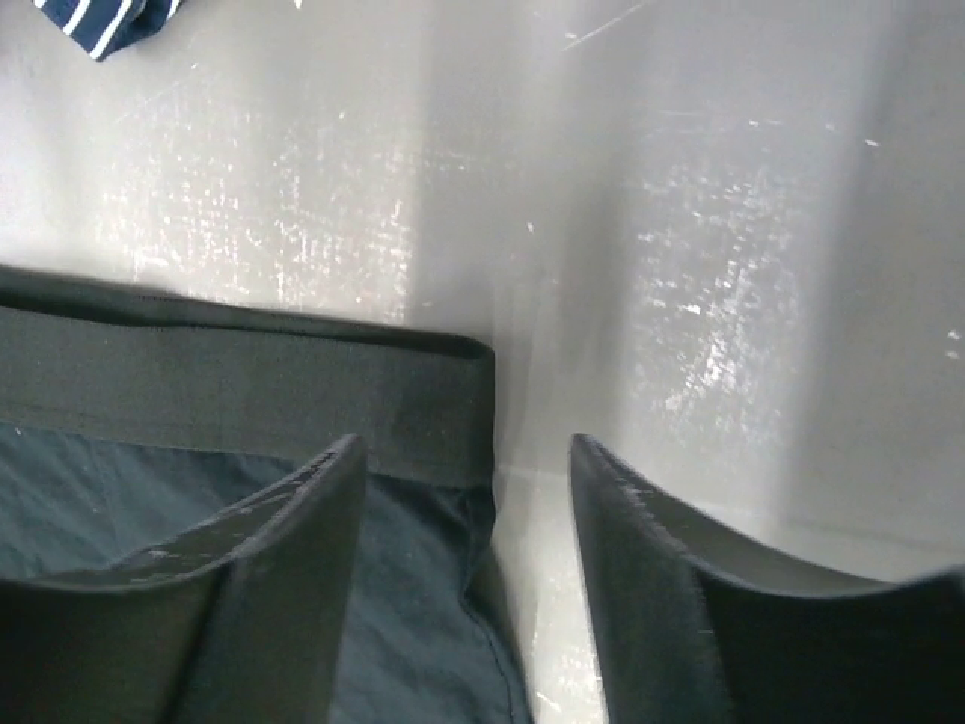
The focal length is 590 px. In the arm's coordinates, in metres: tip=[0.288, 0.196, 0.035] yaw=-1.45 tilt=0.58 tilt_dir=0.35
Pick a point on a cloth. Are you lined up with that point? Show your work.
Cloth: at (106, 26)
Where the gripper would land: (479, 417)
Gap right in the picture ≈ -0.089 m
Gap up in the picture ≈ 0.098 m
Picture right, in the arm's axes = (cos(yaw), sin(yaw)) = (cos(-1.45), sin(-1.45)) = (0.121, -0.993)
Picture up, in the arm's axes = (-sin(yaw), cos(yaw)) = (0.993, 0.121)
Move = gap right * picture right + gap up * picture up = -0.089 * (0.121, -0.993) + 0.098 * (0.993, 0.121) = (0.087, 0.100) m
Goal = tip + move = (0.288, 0.196) + (0.087, 0.100) = (0.375, 0.296) m
Distance to move = sqrt(0.087^2 + 0.100^2) = 0.133 m
Lined up (within 0.02 m)? 0.133 >= 0.02, so no
